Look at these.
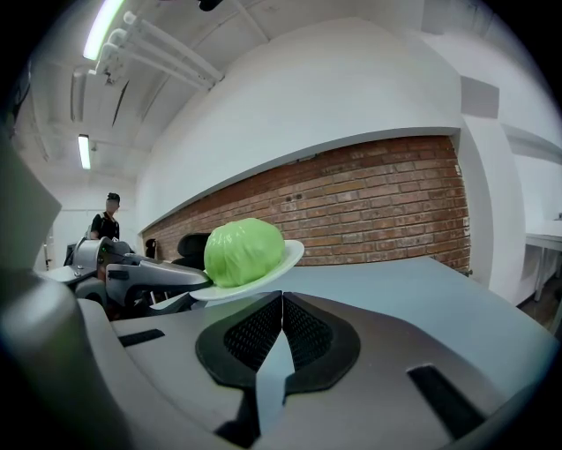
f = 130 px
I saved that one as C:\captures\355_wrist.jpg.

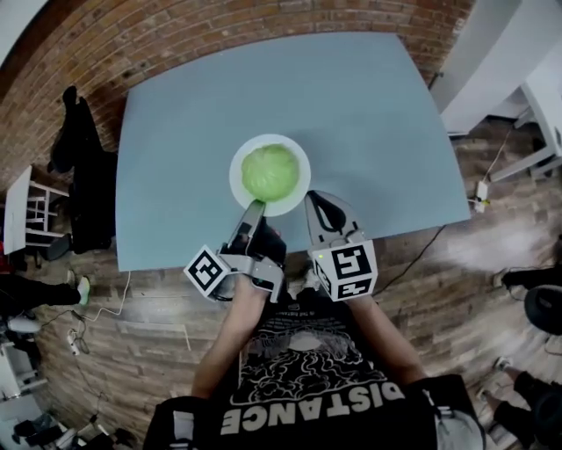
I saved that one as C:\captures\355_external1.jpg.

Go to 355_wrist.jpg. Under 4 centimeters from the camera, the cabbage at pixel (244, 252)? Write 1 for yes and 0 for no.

0

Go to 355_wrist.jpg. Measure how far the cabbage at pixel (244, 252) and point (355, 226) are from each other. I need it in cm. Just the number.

70.6

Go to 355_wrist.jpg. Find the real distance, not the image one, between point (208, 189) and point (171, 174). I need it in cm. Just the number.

87.2

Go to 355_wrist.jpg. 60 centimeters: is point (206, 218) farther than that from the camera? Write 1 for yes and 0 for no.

1

